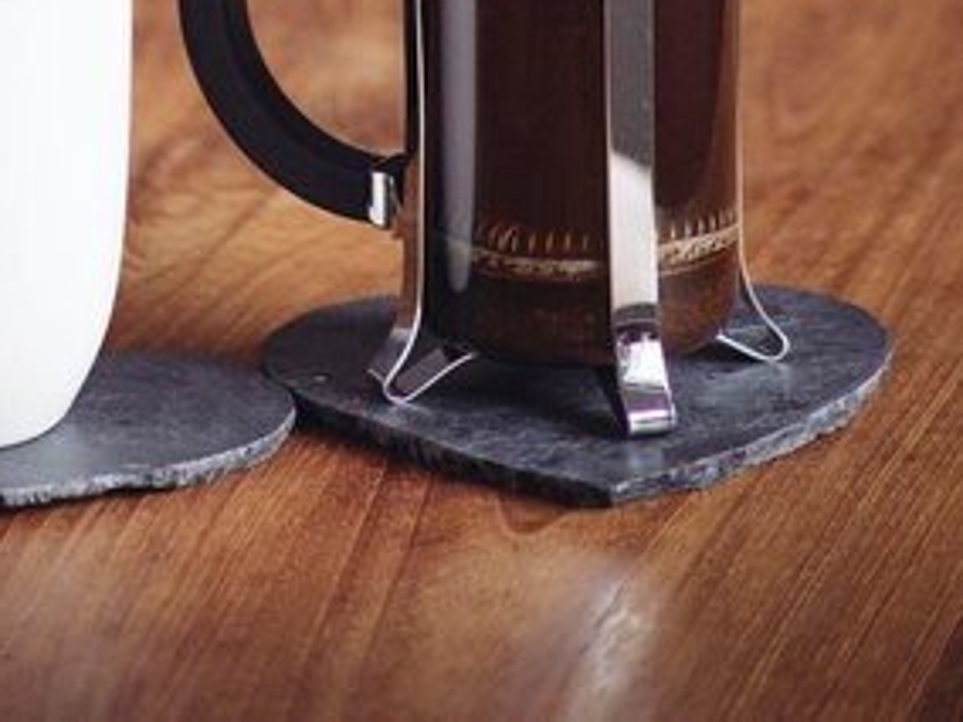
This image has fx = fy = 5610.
How big is the black slate coaster seen at (578, 405) along its longest side (cm)? Answer in JSON. -> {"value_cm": 12}
please estimate depth for the black slate coaster seen at (578, 405)
I need it in cm. Answer in JSON. -> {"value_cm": 112}
